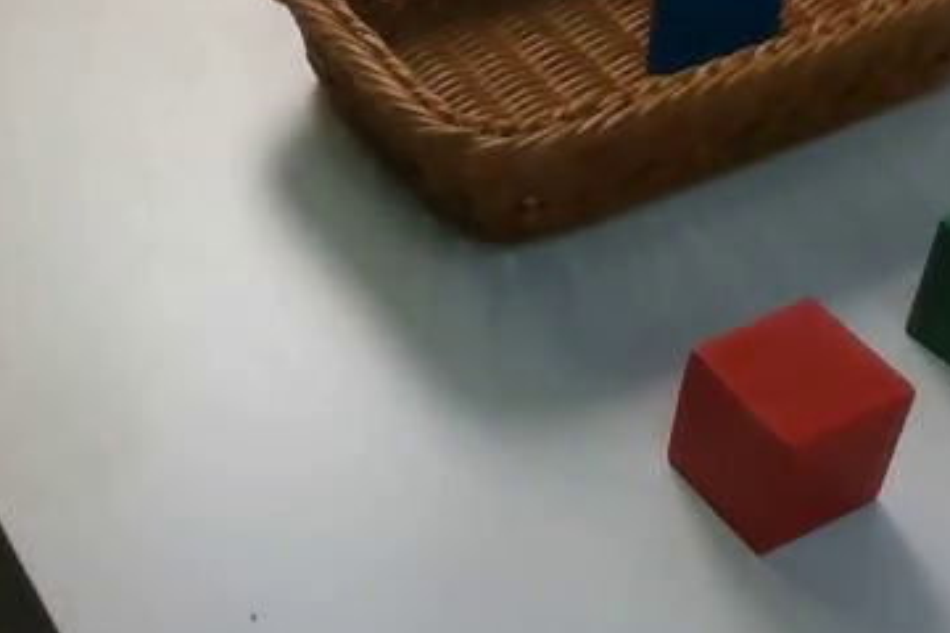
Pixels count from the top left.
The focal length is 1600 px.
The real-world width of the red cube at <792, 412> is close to 7 cm.
